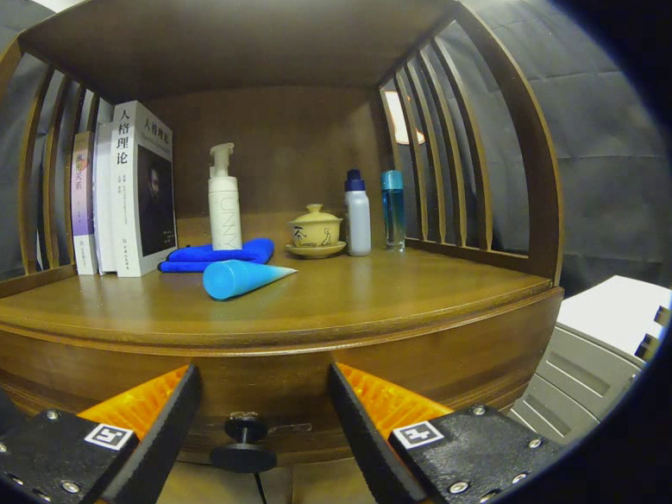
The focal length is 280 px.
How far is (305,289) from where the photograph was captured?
9.59 inches

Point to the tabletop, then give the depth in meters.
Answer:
(393, 294), 0.218 meters

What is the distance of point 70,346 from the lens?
109 mm

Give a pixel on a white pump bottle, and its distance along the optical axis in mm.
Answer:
[224,199], 359 mm

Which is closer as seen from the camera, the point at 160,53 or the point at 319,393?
the point at 319,393

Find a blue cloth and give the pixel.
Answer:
[212, 255]

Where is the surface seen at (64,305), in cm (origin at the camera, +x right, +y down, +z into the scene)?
(-22.2, 5.6, 15.1)

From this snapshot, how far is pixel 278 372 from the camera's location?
143 millimetres

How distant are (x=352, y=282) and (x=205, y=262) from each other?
18.2cm

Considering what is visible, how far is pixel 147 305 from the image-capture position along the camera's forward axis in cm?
18.1

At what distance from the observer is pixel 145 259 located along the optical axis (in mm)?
296

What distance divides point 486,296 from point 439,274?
81 millimetres

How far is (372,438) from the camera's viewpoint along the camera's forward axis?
7.8 centimetres

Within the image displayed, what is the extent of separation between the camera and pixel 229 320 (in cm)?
16.6

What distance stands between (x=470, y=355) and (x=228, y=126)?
51.7 centimetres

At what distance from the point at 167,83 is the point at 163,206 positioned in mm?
266

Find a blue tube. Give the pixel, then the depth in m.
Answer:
(242, 278), 0.216 m

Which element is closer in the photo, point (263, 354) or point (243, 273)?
point (263, 354)

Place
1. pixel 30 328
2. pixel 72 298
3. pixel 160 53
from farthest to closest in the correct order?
1. pixel 160 53
2. pixel 72 298
3. pixel 30 328

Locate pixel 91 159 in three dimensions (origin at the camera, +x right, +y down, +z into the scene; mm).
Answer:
(-319, -150, 254)

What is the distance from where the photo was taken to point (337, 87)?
0.473 m
